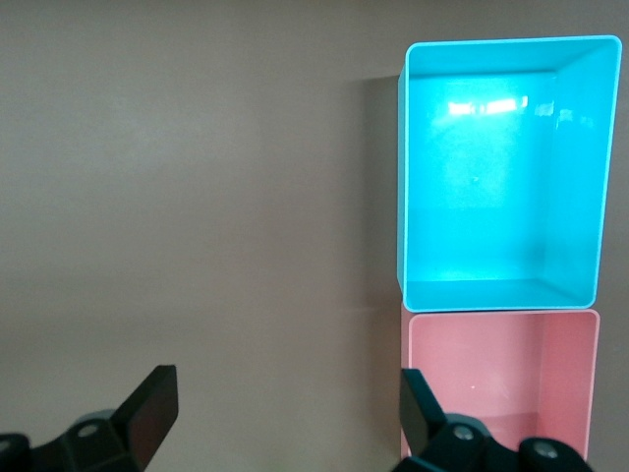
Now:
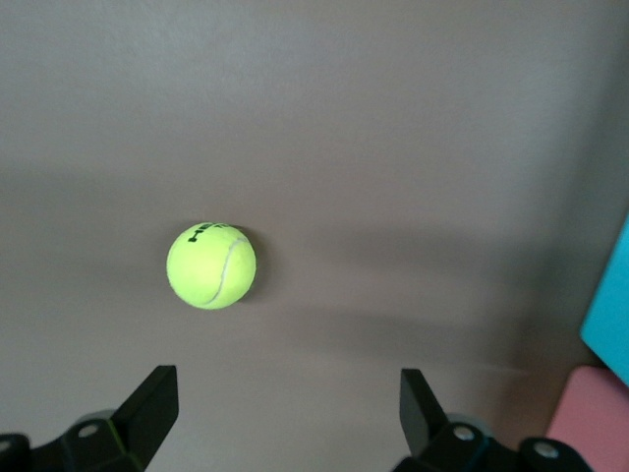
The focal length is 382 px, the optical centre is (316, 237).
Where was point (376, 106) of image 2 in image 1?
[248, 186]
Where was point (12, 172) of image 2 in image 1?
[73, 259]
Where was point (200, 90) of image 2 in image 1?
[159, 198]
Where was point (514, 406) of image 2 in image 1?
[375, 333]
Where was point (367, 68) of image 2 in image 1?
[238, 168]
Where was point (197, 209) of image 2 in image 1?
[170, 258]
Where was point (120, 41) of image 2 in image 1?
[116, 183]
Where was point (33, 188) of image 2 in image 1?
[85, 265]
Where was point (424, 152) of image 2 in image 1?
[279, 203]
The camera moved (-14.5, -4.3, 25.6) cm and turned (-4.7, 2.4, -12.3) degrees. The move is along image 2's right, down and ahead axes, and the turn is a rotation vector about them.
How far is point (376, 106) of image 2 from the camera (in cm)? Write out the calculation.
Match in image 1: (248, 186)
Lens distortion: small
With the camera's turn undone = (248, 186) rotated by (4.7, -2.4, 12.3) degrees = (246, 138)
Disparity in x = 246 - 376 = -130 px
Pixels from centre = 246 - 316 = -70 px
Depth = (focal length * move right - pixels from centre * move ahead) / disparity = (382 * (-14.5) - (-70) * 25.6) / (-130) = (-5539 - (-1792)) / (-130) = -3747 / (-130) = 28.8 cm
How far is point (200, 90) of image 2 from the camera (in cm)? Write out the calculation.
Match in image 1: (159, 198)
Lens distortion: small
With the camera's turn undone = (159, 198) rotated by (4.7, -2.4, 12.3) degrees = (153, 130)
Disparity in x = 153 - 200 = -47 px
Pixels from centre = 153 - 316 = -163 px
Depth = (focal length * move right - pixels from centre * move ahead) / disparity = (382 * (-14.5) - (-163) * 25.6) / (-47) = (-5539 - (-4172.8)) / (-47) = -1366.2 / (-47) = 29.1 cm
